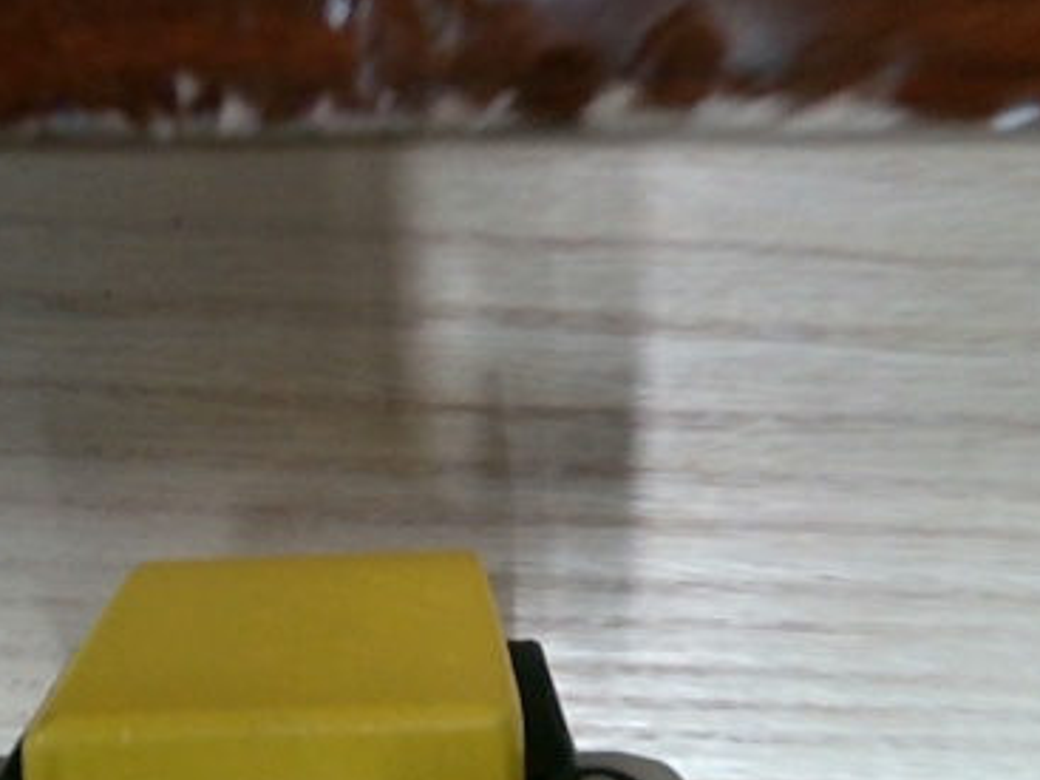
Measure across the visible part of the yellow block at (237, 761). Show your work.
Real size ~ 4.9 cm
Endpoints: (24, 761), (522, 761)
Size in pixels = 522 - 24 = 498 px
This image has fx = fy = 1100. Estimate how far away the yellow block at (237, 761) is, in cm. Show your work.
Distance from the camera = focal length * real size / size in pixels = 1100 * 4.9 / 498 = 10.8 cm
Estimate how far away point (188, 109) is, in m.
0.07
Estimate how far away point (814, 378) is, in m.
0.16
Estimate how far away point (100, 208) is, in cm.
15.8
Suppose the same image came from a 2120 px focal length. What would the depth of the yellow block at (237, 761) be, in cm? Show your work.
Distance from the camera = focal length * real size / size in pixels = 2120 * 4.9 / 498 = 20.9 cm
